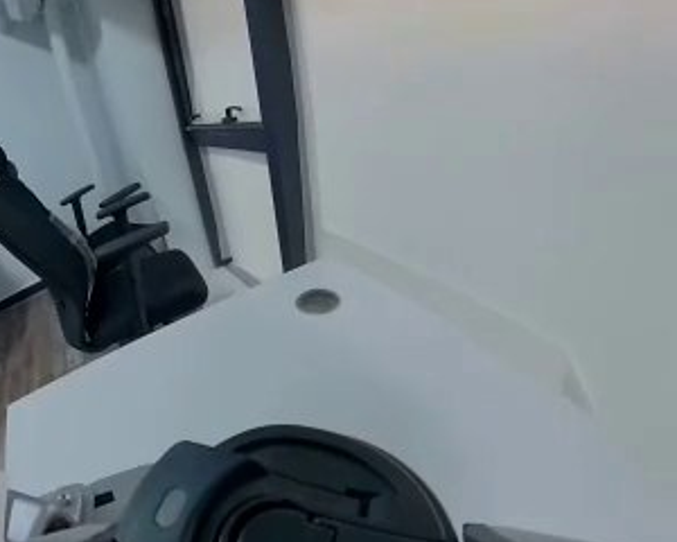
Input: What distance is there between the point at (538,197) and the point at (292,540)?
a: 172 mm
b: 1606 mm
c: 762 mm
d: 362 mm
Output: c
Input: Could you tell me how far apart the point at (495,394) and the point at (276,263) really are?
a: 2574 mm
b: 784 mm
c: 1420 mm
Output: c
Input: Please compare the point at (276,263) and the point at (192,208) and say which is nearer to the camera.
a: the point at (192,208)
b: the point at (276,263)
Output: b
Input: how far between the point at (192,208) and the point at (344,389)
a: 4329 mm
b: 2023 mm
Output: b
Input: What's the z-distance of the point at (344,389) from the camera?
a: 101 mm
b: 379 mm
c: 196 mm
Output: b
